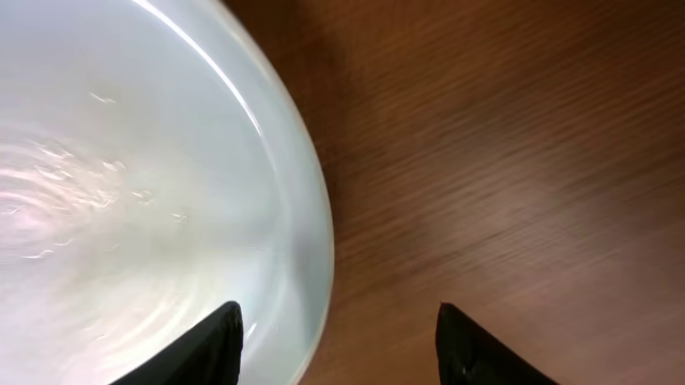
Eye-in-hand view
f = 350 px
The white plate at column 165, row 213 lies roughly 6.4 centimetres from the fingertips.
